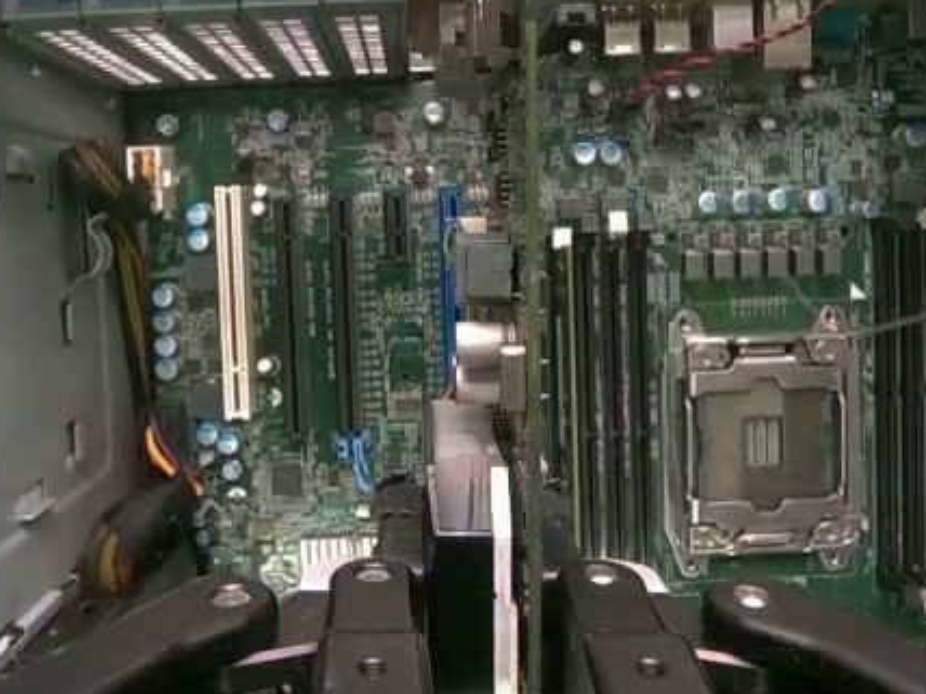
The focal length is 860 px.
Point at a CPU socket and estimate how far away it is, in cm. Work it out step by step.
Location: (760, 409)
Opposite edges: (758, 335), (766, 554)
Span in the image = √((766 - 758)² + (554 - 335)²) = 219 px
True span ≈ 8.4 cm
Distance from the camera = focal length · true span / span in the image = 860 · 8.4 / 219 = 33.0 cm
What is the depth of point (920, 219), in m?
0.304
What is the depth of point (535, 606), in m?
0.110
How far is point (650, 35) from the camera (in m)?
0.308
